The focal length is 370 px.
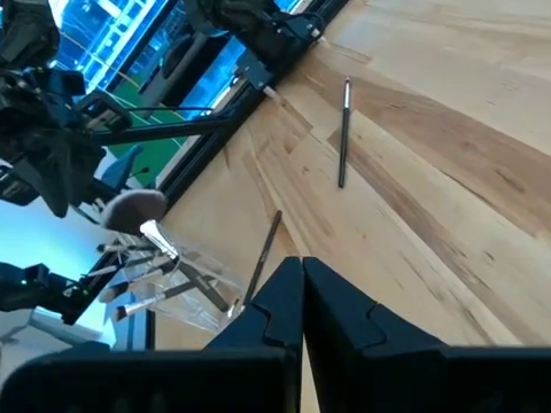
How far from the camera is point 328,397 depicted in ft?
0.249

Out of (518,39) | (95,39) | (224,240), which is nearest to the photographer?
(518,39)

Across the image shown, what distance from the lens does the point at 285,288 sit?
0.266 feet

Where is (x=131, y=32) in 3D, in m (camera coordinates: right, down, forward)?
(-1.167, -1.408, 2.960)

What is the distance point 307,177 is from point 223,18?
0.285 meters

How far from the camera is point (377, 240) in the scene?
11.19 inches

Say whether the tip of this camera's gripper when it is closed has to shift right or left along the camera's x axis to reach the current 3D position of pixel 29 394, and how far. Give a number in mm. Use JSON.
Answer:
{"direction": "left", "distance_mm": 32}

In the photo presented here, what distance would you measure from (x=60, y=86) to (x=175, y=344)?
0.337 meters

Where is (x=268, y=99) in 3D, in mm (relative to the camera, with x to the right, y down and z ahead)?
(-12, -168, 578)

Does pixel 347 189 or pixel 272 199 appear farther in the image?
pixel 272 199

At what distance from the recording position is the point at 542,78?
9.84 inches

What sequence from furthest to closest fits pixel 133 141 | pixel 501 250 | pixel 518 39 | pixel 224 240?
pixel 133 141 → pixel 224 240 → pixel 518 39 → pixel 501 250

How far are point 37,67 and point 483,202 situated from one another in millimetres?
481

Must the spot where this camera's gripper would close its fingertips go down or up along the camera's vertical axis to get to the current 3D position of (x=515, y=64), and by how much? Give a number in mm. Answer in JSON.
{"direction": "up", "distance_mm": 122}

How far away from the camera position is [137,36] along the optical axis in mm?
2959

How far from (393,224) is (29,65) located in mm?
431

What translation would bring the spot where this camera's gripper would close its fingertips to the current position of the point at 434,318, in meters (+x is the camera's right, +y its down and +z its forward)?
(0.086, 0.049, 0.113)

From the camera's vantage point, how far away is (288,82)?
55.3 centimetres

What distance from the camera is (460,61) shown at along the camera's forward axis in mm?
314

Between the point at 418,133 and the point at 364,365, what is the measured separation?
28.5cm

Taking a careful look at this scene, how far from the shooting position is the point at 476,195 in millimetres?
242

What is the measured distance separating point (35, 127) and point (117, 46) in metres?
3.040

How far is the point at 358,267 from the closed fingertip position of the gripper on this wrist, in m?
0.185

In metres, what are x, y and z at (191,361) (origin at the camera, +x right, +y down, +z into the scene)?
(-0.008, 0.014, 0.034)

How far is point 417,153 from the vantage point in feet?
0.979

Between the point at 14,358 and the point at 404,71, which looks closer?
the point at 404,71

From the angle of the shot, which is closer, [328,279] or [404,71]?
[328,279]
